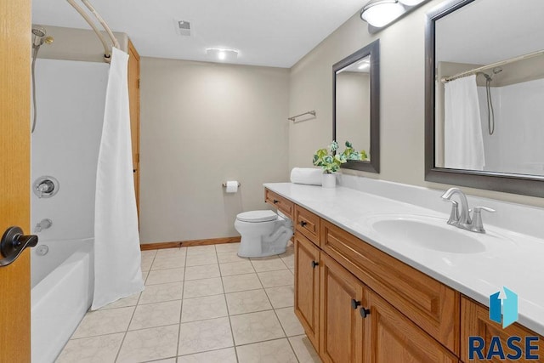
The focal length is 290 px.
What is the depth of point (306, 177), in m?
2.56
